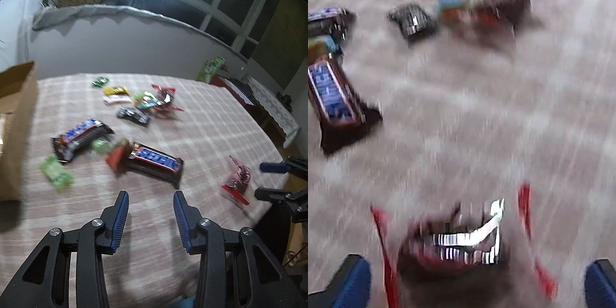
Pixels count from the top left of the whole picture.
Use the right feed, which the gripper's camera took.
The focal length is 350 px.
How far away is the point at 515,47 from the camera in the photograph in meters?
0.245

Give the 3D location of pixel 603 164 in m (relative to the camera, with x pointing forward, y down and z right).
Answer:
(0.186, 0.005, 0.080)

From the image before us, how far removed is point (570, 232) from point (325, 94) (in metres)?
0.167

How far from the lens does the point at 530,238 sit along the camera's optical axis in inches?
6.62

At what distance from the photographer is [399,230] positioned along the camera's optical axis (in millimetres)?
178

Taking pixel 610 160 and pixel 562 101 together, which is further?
pixel 562 101

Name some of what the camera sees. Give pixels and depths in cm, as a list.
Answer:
- red-edged candy [457,247]: 14.0 cm

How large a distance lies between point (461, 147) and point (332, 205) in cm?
8.2

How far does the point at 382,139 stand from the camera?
21.1cm

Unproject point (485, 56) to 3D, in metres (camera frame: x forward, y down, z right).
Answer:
(0.243, -0.070, 0.016)

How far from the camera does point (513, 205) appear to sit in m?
0.179

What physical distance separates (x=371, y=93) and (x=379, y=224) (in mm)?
99

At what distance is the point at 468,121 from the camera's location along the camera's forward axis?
8.34 inches

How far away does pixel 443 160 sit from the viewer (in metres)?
0.198

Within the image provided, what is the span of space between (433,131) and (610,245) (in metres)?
0.119

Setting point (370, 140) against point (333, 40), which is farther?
point (333, 40)

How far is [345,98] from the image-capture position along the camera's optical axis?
209 millimetres

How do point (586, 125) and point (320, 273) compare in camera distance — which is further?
point (586, 125)
